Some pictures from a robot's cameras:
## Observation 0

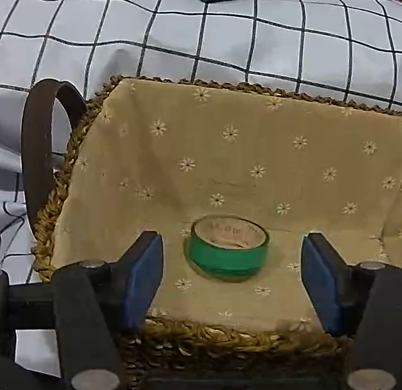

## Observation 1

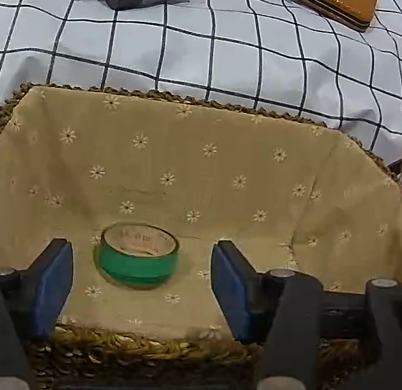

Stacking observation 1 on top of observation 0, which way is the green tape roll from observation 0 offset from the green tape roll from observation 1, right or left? right
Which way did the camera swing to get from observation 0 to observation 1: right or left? right
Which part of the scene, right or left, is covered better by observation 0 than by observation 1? left
